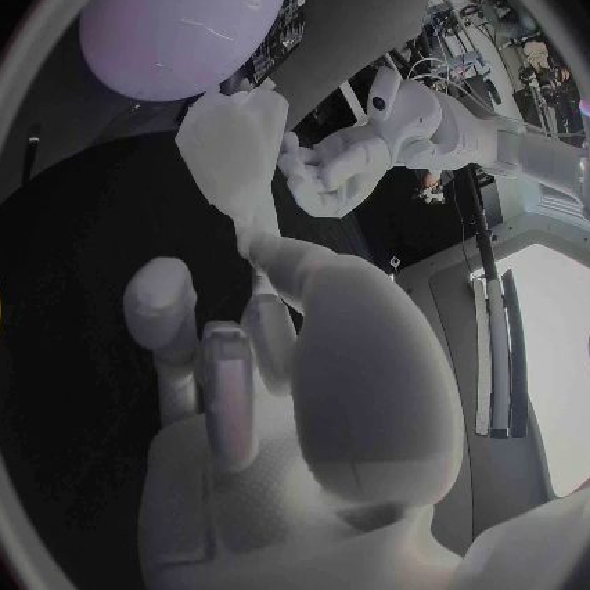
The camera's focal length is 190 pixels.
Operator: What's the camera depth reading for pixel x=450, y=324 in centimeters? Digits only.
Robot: 155
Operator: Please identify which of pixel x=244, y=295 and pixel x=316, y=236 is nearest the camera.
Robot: pixel x=244, y=295
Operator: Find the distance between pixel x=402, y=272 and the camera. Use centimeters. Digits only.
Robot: 284
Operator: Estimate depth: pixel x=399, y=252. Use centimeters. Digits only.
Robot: 283
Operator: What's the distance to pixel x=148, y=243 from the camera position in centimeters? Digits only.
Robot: 48
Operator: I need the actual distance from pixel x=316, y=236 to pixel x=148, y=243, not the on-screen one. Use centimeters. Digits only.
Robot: 115
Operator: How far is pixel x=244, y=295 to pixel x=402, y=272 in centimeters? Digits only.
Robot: 293
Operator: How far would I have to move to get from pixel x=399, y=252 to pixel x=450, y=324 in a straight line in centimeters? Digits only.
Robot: 153
